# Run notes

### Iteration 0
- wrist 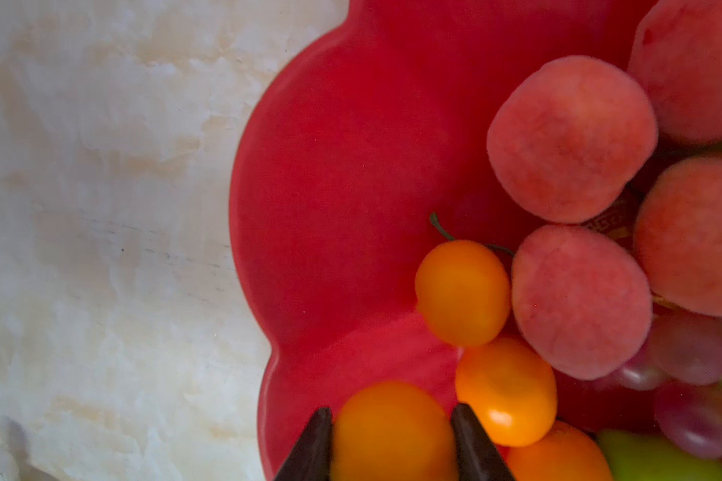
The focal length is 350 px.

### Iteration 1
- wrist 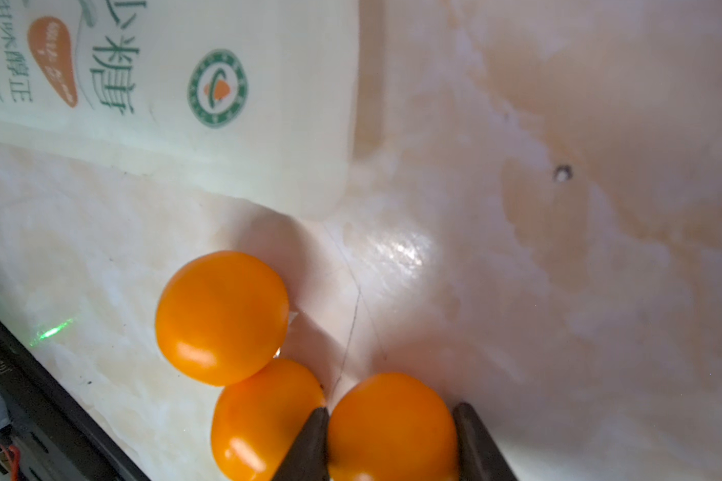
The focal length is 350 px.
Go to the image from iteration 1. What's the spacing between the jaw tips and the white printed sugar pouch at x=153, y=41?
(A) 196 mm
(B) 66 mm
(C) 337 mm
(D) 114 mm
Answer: D
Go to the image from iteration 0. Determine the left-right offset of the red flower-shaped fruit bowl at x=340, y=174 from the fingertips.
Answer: 15 mm left
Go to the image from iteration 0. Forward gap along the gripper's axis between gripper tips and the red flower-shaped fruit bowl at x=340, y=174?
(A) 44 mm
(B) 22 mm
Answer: A
